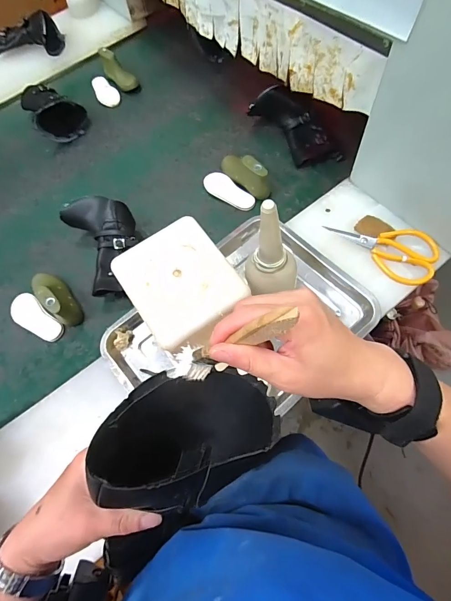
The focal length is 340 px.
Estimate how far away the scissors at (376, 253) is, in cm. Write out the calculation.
Edges: (323, 226), (434, 275)
Physical span across the line of sight ≈ 21.0 cm
Apparent span = √((434 − 323)² + (275 − 226)²) = 121 px
Depth = focal length × physical span ÷ apparent span = 340 × 21.0 ÷ 121 = 59.0 cm
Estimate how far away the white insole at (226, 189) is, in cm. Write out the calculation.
Edges: (205, 175), (252, 208)
Physical span across the line of sight ≈ 12.6 cm
Apparent span = √((252 − 205)² + (208 − 175)²) = 57 px
Depth = focal length × physical span ÷ apparent span = 340 × 12.6 ÷ 57 = 75.2 cm
